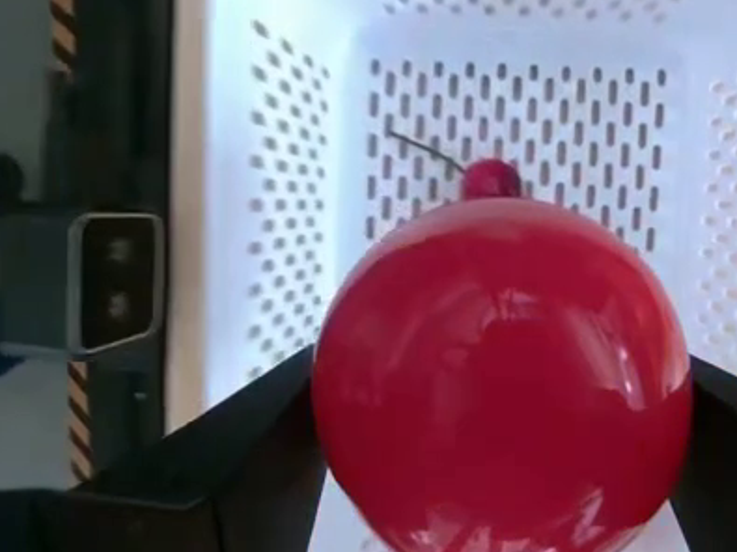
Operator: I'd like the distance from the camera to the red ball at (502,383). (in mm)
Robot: The red ball at (502,383) sits about 75 millimeters away.
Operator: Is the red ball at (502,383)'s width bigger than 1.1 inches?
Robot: yes
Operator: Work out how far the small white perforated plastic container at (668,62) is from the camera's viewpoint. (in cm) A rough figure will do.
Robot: About 21 centimeters.
